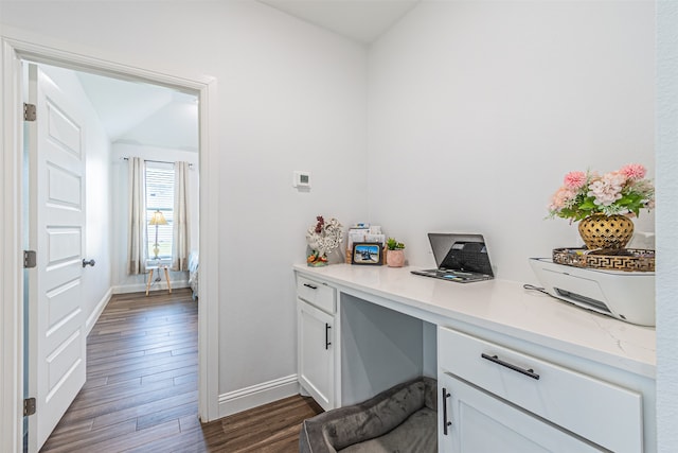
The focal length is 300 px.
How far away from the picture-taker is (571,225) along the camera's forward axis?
1297 millimetres

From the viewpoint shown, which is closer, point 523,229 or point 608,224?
point 608,224

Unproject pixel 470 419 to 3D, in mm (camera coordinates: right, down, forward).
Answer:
(425, 621, 976)

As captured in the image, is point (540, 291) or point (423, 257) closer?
point (540, 291)

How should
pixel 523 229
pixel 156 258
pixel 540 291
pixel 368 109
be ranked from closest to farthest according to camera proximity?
pixel 540 291, pixel 523 229, pixel 368 109, pixel 156 258

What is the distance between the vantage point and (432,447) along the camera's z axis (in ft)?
4.97

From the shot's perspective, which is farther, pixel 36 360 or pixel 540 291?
pixel 36 360

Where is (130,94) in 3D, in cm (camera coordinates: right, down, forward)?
(-240, -152, 349)

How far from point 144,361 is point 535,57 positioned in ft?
11.3

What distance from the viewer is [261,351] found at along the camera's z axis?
6.52ft

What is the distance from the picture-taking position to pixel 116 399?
79.7 inches

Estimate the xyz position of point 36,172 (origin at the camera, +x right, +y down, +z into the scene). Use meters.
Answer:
(-1.56, -0.28, 1.56)

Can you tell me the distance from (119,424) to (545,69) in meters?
2.93

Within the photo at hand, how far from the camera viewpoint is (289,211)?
2107 mm

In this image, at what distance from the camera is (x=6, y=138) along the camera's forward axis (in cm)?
139

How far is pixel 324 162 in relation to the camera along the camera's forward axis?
226cm

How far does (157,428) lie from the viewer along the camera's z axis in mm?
1735

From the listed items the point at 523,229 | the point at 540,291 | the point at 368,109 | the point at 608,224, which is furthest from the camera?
the point at 368,109

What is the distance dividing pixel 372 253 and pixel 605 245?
1351 mm

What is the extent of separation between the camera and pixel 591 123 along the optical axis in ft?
4.09

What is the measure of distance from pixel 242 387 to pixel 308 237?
104cm

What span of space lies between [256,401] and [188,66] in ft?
6.91

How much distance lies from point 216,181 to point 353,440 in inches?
62.9
